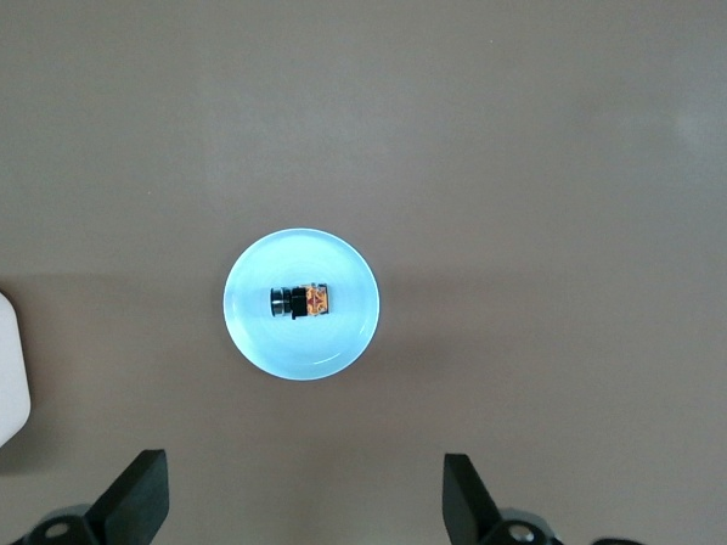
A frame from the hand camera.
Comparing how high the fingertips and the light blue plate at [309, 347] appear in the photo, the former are lower.
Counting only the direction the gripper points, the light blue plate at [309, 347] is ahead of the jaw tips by 418 mm.
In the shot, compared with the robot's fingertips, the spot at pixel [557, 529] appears lower.
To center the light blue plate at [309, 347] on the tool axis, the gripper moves 24 mm to the left and 55 mm down.
